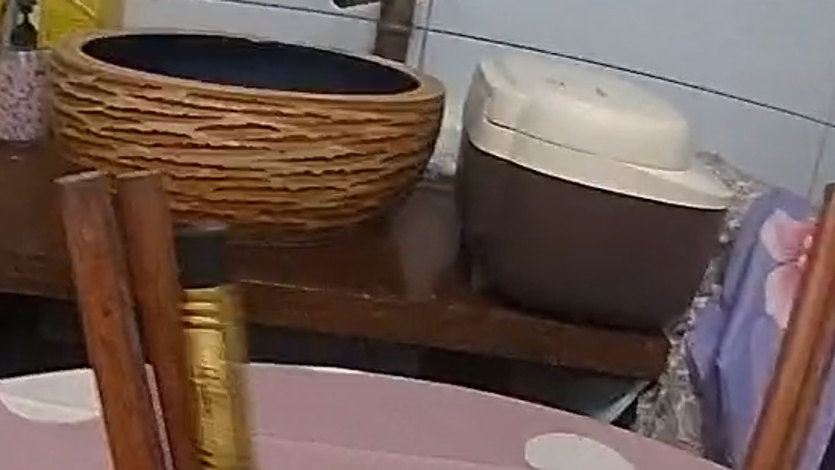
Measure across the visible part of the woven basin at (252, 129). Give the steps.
Physical size ≈ 33.5 cm
Opposite edges: (53, 102), (425, 160)
Size in the image = √((425 − 53)² + (160 − 102)²) = 376 px
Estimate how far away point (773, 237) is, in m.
0.78
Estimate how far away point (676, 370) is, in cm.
76.9
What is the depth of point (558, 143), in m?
0.68
